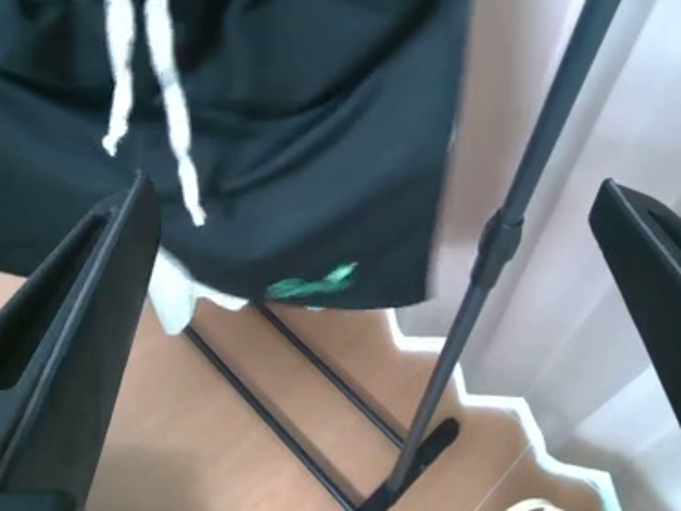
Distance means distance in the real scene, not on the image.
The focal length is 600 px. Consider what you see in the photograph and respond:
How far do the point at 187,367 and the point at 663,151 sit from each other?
992 millimetres

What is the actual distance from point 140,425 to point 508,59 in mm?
969

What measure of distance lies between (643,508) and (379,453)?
482mm

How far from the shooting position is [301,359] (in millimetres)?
1309

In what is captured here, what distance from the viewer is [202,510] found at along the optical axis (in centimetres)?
111.8

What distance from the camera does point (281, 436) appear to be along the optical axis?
1201 millimetres

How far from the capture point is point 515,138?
866 millimetres

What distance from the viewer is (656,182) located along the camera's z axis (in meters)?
0.722

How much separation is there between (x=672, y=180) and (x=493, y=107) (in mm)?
273

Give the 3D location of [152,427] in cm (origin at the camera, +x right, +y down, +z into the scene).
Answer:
(-37.9, 34.7, 119.5)

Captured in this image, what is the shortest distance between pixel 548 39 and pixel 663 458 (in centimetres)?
72.7

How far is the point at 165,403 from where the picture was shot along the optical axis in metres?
1.228

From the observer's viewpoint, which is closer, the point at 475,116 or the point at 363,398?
the point at 475,116

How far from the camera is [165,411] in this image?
3.994 feet

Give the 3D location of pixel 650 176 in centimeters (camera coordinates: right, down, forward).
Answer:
(38.6, -9.8, 72.7)

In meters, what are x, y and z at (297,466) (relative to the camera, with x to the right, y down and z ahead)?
(-0.085, 0.416, 1.179)

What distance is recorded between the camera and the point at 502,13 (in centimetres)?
76.1

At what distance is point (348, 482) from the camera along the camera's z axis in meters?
1.169

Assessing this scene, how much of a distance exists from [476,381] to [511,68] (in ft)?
2.330
